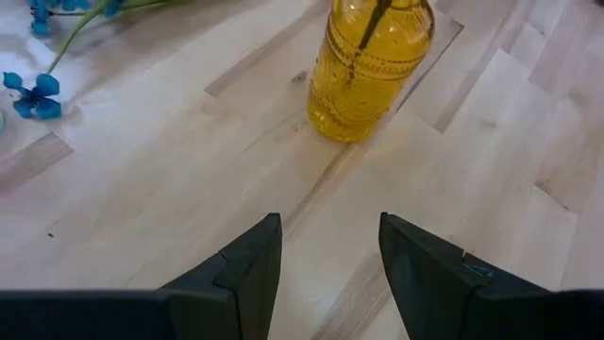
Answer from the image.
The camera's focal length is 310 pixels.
Figure out whether the stem at pixel (89, 15) lies left or right of the hand. left
How far laterally do the gripper fingers have to travel to be aligned with the blue sprig at pixel (34, 103)? A rough figure will do. 8 in left
Camera view: the yellow vase at pixel (380, 29) left or right of the gripper? right
Tell me how far into the scene the stem at pixel (89, 15) sits, measured from the camera. A rough figure will do. 9 in
on the wrist cam picture how far up or down is the yellow vase at pixel (380, 29) from where the fingers aim
A rough figure will do. 3 in up
